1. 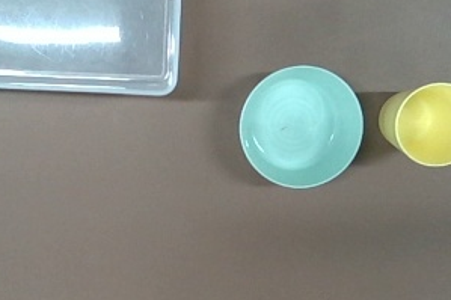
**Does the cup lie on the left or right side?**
Right

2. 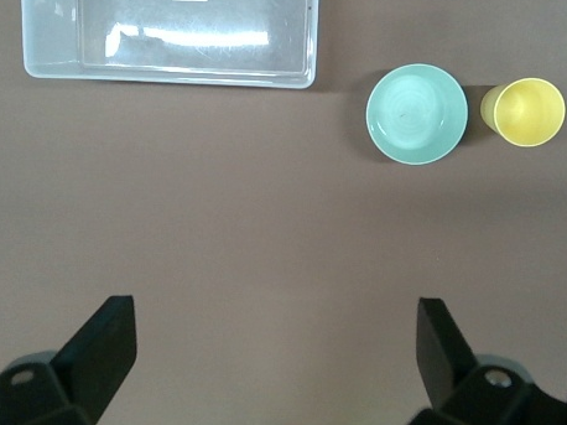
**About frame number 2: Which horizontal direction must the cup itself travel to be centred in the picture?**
Left

